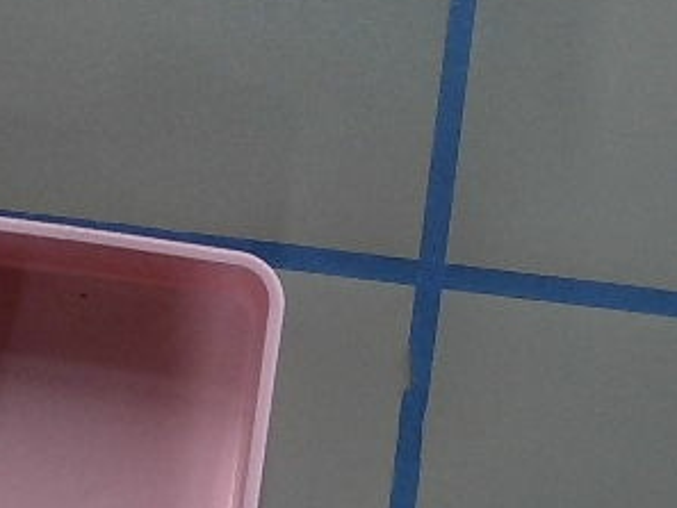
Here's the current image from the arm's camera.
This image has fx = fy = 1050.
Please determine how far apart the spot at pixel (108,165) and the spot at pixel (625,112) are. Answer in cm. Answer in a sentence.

The 3D distance between the spot at pixel (108,165) and the spot at pixel (625,112) comes to 20.3 cm.

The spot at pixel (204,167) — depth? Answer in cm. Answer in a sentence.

The spot at pixel (204,167) lies at roughly 41.0 cm from the camera.

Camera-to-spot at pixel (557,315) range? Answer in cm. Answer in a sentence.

The spot at pixel (557,315) appears at a camera distance of 41.4 cm.

